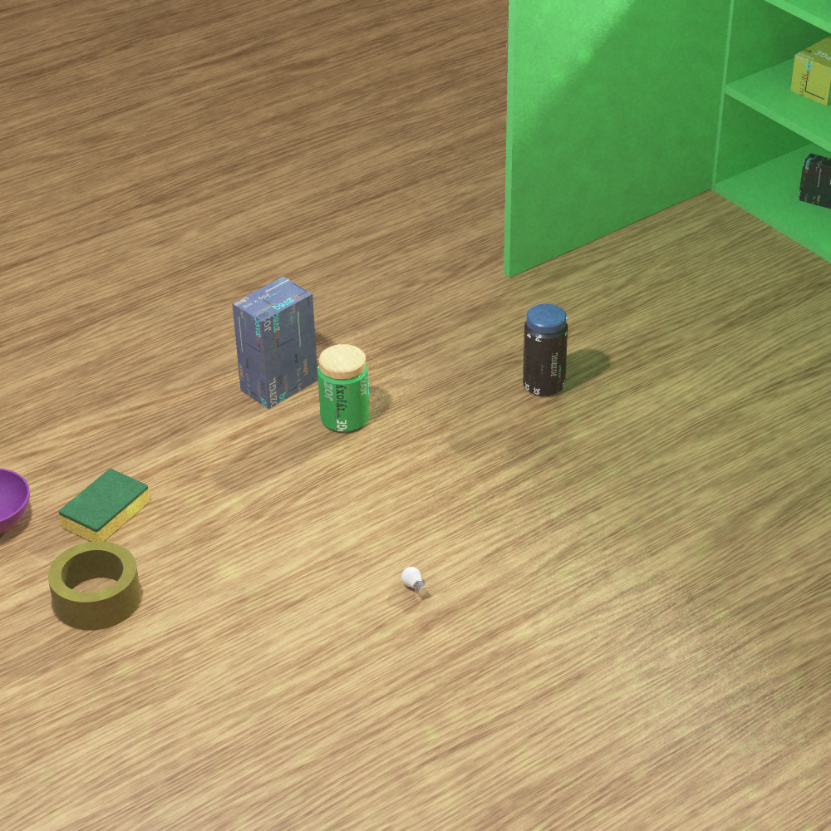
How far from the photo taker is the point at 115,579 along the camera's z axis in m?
2.255

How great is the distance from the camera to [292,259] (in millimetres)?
2818

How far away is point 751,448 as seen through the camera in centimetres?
244.0

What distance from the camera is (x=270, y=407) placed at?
8.276ft

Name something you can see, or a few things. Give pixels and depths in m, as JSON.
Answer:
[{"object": "jar", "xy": [545, 350], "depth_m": 2.479}]

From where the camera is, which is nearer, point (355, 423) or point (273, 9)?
point (355, 423)

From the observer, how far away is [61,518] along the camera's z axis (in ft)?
7.613

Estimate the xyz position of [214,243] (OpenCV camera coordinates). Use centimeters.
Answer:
(-32.0, -27.4, 285.7)

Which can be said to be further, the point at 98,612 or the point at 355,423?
the point at 355,423

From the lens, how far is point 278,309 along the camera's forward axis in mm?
2448

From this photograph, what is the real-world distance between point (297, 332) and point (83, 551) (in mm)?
460

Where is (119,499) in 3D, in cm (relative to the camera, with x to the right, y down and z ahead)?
(-38.6, 10.9, 233.3)

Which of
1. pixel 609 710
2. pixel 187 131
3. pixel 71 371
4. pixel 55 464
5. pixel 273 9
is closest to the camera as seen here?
pixel 609 710

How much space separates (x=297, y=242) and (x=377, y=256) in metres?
0.135

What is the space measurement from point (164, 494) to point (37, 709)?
39.2 centimetres

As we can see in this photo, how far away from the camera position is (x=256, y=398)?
2.533 m

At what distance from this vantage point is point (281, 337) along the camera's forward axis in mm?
2471

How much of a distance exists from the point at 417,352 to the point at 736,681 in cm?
75.5
